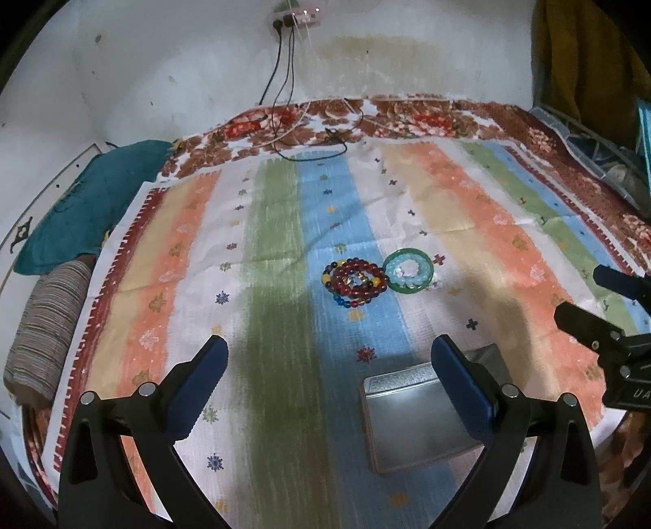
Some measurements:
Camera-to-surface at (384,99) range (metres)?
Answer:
0.782
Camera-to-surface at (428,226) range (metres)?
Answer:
0.409
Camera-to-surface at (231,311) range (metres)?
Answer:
0.331
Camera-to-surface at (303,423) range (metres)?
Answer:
0.224
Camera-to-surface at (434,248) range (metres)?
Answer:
0.373
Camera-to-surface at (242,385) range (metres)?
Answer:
0.256
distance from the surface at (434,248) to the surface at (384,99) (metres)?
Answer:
0.736
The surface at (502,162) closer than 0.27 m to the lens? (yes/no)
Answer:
No
